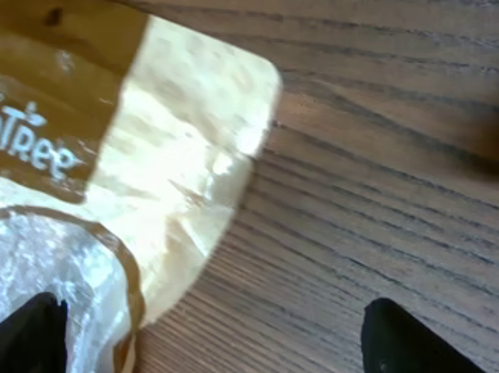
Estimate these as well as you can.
left or right of the jaws: the brown snack bag at (86, 112)
Left
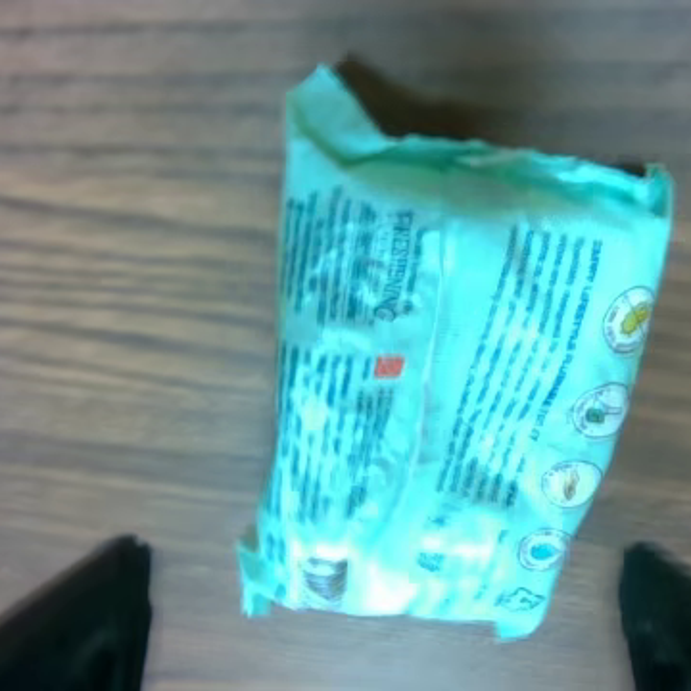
left or right of the jaws: the packet at (475, 250)
Right
